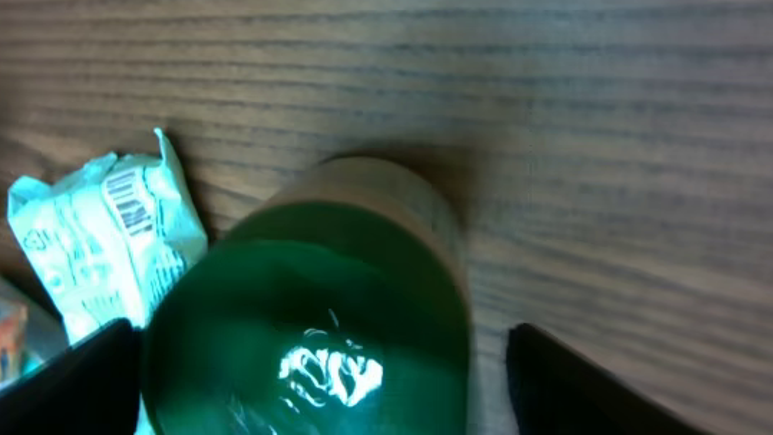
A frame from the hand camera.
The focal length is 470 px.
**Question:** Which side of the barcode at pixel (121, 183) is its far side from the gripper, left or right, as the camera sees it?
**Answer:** left

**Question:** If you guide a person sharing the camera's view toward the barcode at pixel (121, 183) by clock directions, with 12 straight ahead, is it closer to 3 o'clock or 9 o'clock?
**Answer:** 9 o'clock

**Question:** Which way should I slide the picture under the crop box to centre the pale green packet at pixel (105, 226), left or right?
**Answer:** right

